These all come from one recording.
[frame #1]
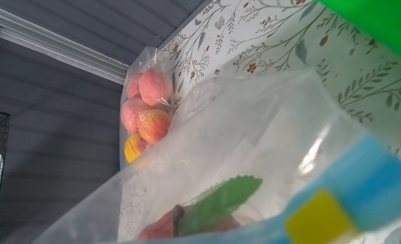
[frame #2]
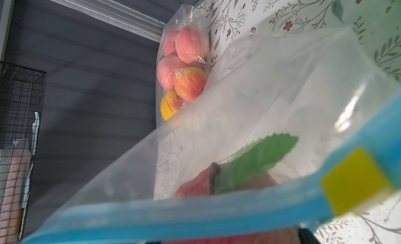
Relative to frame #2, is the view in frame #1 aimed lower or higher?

higher

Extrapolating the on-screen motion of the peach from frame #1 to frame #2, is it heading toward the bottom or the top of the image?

the top

